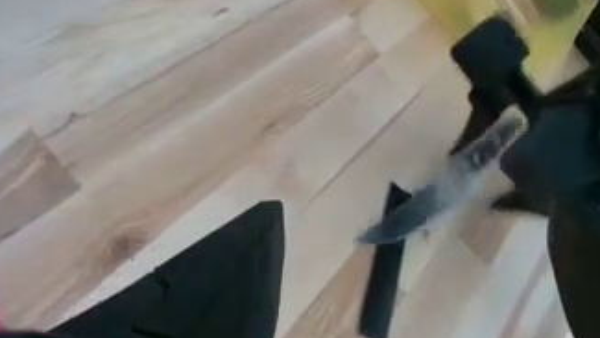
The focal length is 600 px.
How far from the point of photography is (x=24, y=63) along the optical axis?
0.336 metres

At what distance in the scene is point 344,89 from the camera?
0.450 meters

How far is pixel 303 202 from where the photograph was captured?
1.280 feet

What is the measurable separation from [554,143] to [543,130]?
11 millimetres

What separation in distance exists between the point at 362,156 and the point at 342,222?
5.9 cm

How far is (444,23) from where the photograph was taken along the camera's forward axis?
0.549 meters

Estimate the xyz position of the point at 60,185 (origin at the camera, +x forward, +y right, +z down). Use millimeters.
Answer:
(321, -120, 8)

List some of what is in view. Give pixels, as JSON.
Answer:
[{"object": "knives", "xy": [421, 209]}]

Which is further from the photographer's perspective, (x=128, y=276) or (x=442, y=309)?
(x=442, y=309)

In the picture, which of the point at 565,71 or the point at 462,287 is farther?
the point at 565,71

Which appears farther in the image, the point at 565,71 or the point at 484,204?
the point at 565,71

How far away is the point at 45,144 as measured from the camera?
1.066 feet

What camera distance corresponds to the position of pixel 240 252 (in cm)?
8.4

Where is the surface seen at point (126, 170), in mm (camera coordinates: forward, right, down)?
(341, -93, 0)

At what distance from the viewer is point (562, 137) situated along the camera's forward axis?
1.109 ft

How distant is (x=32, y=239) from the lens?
30.5cm

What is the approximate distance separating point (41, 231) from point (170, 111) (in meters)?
0.101

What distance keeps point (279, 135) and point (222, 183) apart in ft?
0.187
